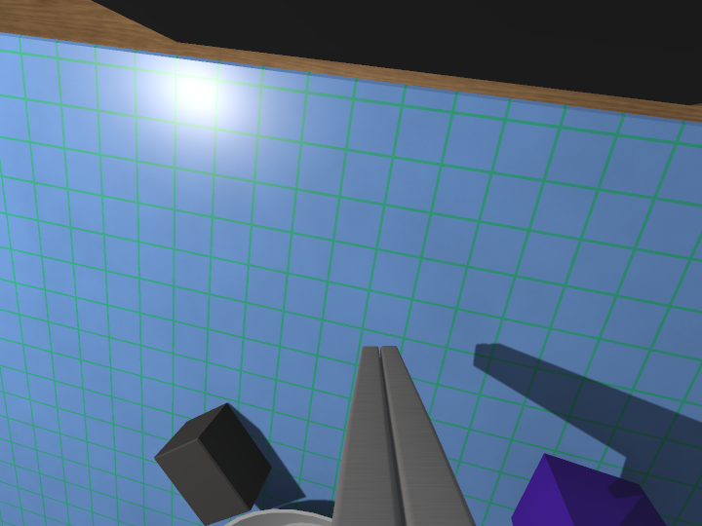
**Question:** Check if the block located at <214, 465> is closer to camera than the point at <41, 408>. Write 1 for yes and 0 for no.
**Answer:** 1

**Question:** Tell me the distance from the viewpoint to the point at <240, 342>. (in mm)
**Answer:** 242 millimetres.

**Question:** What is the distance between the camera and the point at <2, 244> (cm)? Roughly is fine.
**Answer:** 26 centimetres.

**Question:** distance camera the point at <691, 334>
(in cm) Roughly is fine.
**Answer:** 19 centimetres.

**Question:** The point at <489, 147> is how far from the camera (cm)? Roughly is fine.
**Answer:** 18 centimetres.

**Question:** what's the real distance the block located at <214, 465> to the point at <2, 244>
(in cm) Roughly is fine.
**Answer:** 22 centimetres.

